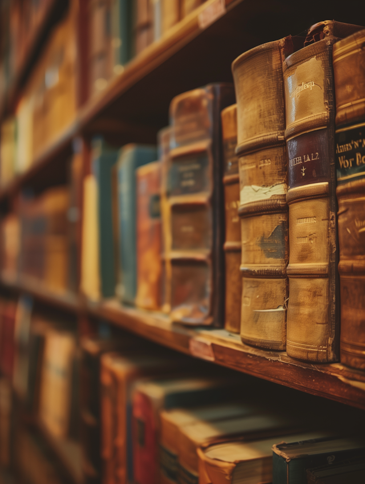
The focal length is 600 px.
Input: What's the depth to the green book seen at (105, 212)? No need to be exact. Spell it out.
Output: Thirty-four inches
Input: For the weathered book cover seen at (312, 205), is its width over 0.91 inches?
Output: Yes
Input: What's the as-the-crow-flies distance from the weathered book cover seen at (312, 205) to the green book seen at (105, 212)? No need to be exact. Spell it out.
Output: Eighteen inches
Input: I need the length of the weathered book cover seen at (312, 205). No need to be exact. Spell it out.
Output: Nine inches
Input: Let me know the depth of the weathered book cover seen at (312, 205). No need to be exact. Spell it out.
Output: Eighteen inches
